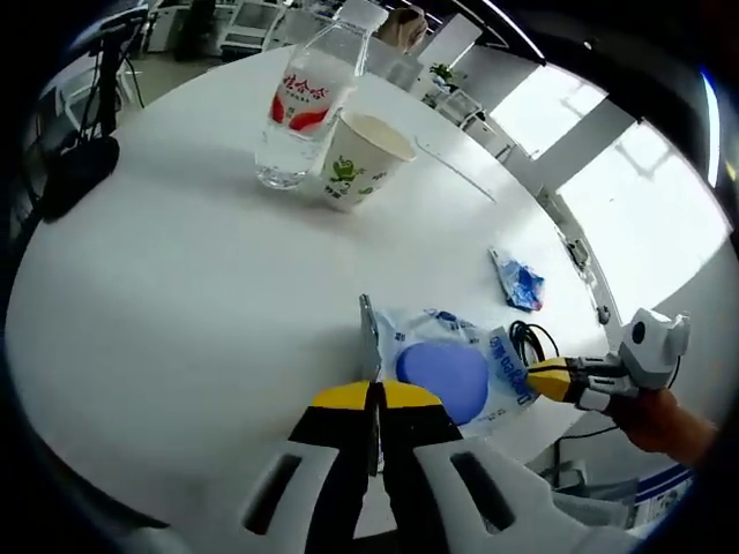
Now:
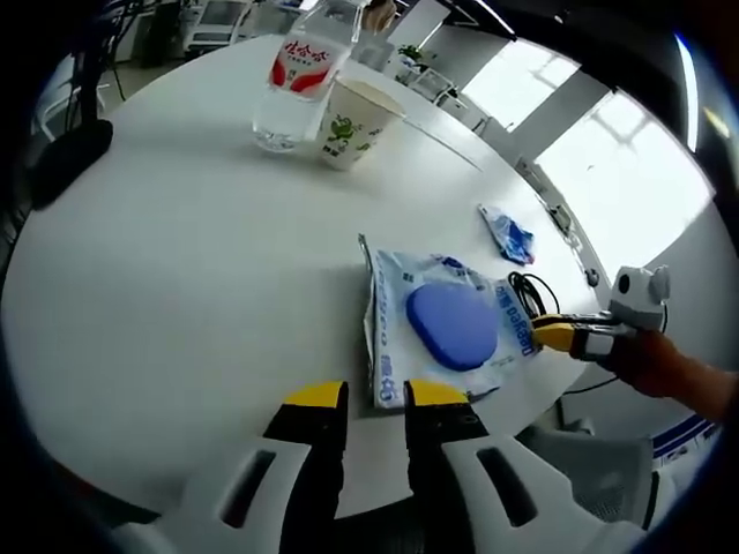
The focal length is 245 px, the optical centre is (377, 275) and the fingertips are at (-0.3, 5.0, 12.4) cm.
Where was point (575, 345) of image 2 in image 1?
[568, 398]
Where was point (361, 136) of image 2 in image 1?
[364, 180]
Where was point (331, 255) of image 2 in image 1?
[328, 312]
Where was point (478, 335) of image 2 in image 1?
[468, 390]
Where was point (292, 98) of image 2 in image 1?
[291, 136]
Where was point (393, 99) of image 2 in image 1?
[403, 137]
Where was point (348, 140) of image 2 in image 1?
[350, 183]
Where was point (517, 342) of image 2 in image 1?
[511, 390]
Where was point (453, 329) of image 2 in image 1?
[442, 386]
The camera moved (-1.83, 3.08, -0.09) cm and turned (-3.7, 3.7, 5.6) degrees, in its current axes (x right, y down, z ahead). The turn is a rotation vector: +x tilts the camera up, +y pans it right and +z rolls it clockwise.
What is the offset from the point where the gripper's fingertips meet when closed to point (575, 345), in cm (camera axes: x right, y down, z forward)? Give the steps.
In image 1: (568, 398)
Lens distortion: too large to triangulate
Estimated depth ≈ 18.5 cm
Right of the camera ≈ 20.7 cm
Down from the camera ≈ 7.3 cm
Offset = (right, down, depth) - fingertips = (20.7, 7.3, 18.5) - (-0.3, 5.0, 12.4) = (21.0, 2.3, 6.1) cm
Would closing now pinch that exact spot? no
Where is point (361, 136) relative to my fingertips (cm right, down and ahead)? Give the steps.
In image 1: (364, 180)
Lens distortion: too large to triangulate
Estimated depth ≈ 19.0 cm
Right of the camera ≈ -1.3 cm
Down from the camera ≈ -12.2 cm
Offset = (right, down, depth) - fingertips = (-1.3, -12.2, 19.0) - (-0.3, 5.0, 12.4) = (-1.0, -17.2, 6.6) cm
Would closing now pinch that exact spot? no
